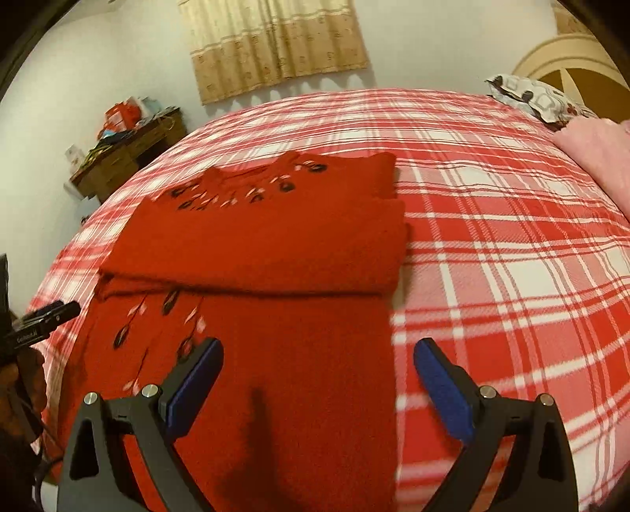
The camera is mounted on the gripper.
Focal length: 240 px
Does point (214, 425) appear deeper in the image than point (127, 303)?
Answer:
no
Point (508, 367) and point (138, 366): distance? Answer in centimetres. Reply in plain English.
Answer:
Close to 27.1 centimetres.
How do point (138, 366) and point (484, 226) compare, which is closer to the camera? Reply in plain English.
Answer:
Point (138, 366), by the look of it.
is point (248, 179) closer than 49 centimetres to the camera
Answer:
yes
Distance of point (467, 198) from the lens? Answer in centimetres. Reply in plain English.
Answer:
Somewhere near 22.2 centimetres.
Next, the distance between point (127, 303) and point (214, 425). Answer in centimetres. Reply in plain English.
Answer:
About 18.0 centimetres.
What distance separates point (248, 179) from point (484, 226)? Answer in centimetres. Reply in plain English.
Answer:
About 31.7 centimetres apart.
